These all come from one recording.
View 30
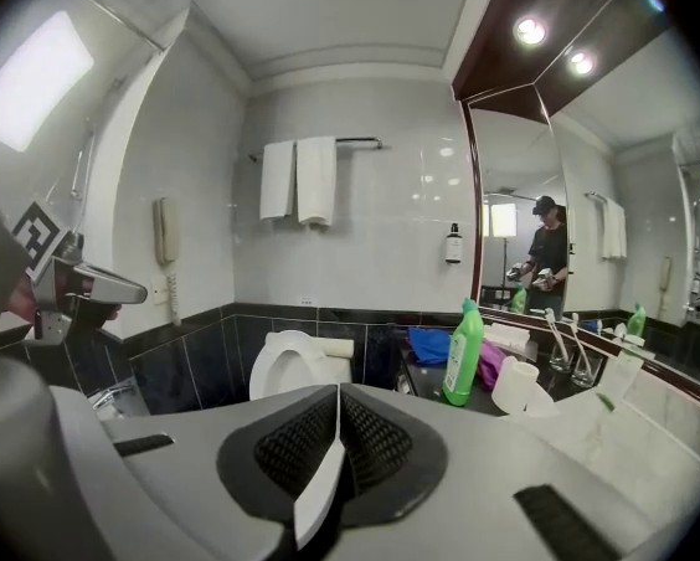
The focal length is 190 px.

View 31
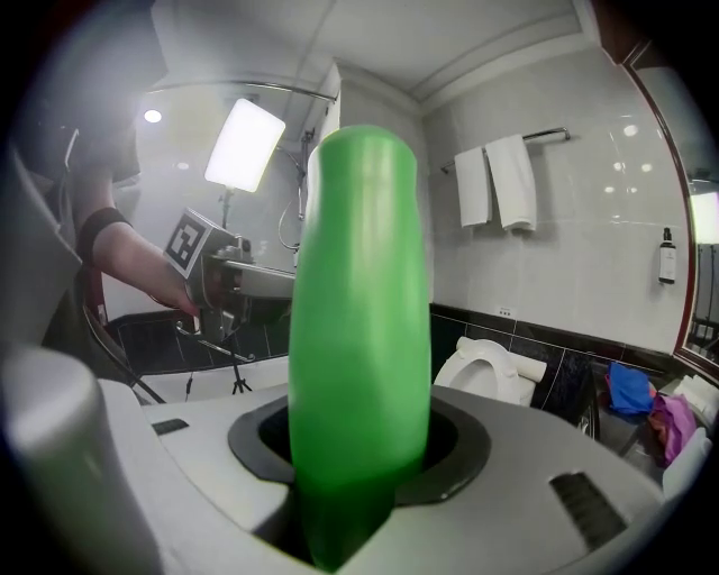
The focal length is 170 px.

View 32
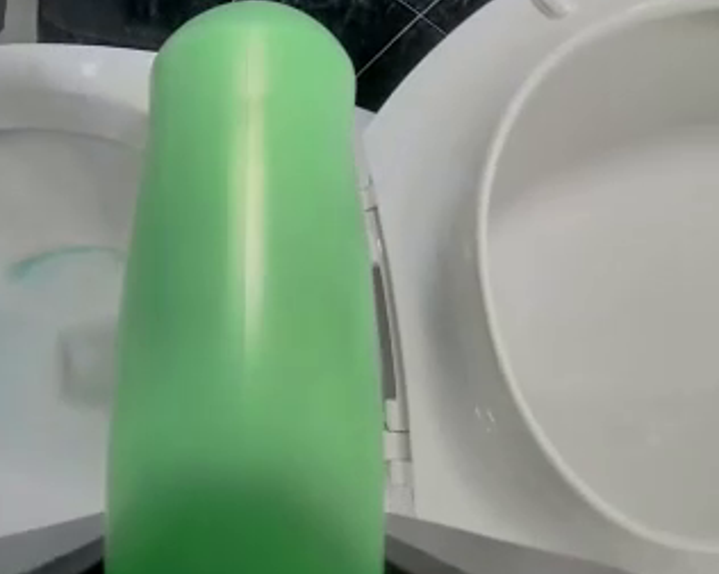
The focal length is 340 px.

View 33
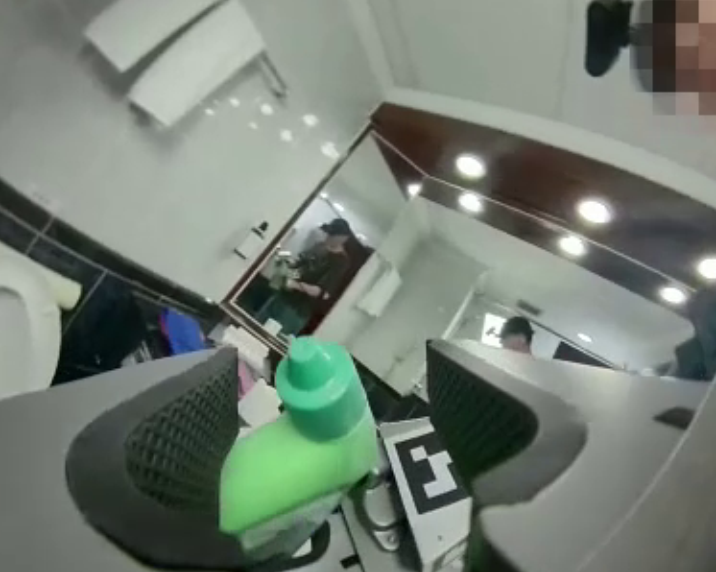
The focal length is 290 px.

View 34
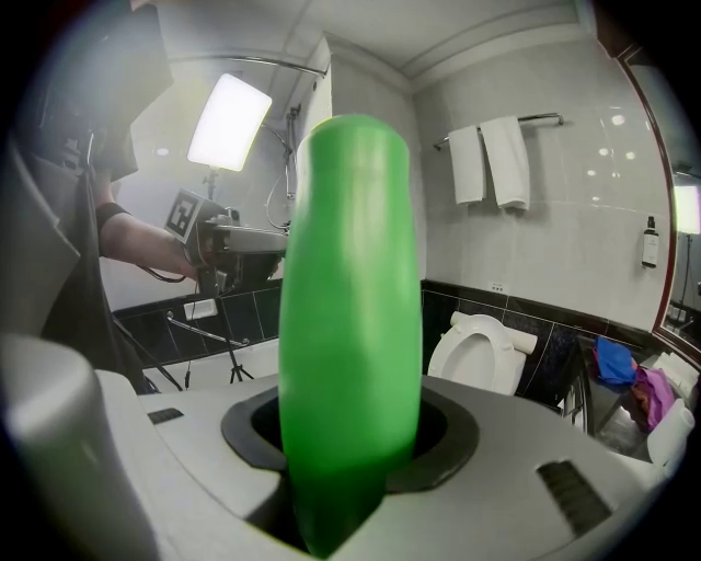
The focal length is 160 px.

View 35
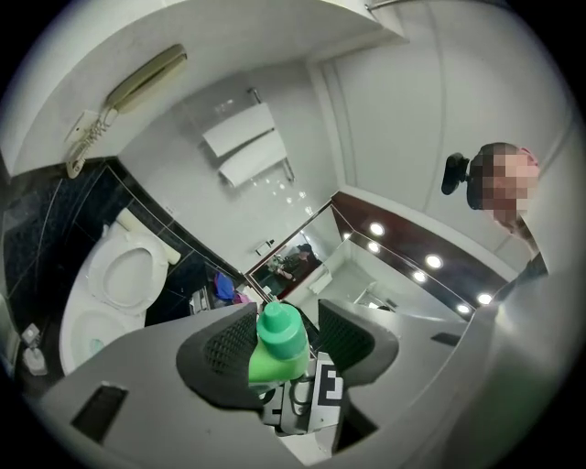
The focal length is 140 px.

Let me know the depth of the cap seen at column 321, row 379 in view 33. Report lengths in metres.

0.110 m

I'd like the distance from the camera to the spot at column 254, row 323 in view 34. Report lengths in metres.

1.171 m

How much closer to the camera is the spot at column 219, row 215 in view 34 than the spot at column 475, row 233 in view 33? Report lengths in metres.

1.899 m

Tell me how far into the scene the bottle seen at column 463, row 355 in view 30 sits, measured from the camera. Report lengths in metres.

0.339 m

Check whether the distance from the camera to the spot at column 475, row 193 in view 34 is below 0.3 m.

no

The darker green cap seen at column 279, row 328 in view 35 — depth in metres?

0.080 m

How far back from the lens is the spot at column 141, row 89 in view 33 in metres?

0.453 m

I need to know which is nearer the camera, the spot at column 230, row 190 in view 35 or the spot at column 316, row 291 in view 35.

the spot at column 230, row 190 in view 35

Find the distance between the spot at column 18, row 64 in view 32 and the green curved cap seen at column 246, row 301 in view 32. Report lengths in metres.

0.234 m

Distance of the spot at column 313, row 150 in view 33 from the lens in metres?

1.062 m

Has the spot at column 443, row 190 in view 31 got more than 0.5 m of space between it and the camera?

yes

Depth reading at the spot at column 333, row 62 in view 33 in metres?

0.873 m

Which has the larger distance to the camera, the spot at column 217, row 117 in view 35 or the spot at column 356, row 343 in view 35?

the spot at column 217, row 117 in view 35

